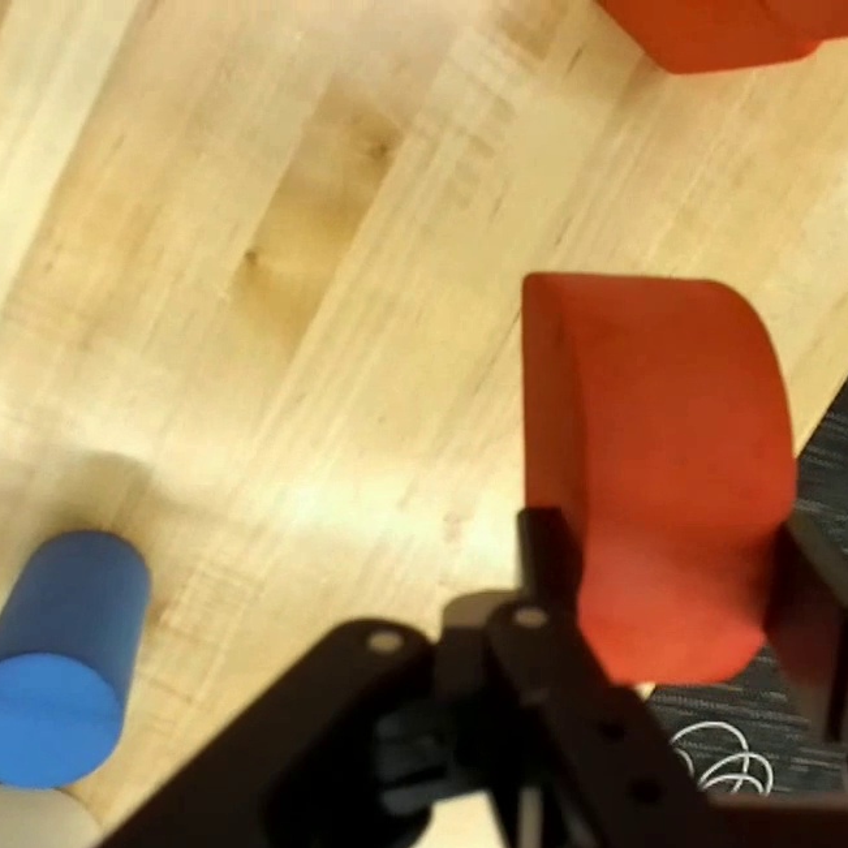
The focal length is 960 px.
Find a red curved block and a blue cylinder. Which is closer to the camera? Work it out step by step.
Red curved block: at (658, 434), depth: about 16.0 cm
Blue cylinder: at (44, 692), depth: about 23.7 cm
Depths: 16.0 < 23.7
Closer to the camera: red curved block
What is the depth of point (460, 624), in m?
0.132
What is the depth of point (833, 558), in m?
0.148
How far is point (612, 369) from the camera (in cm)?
16.4
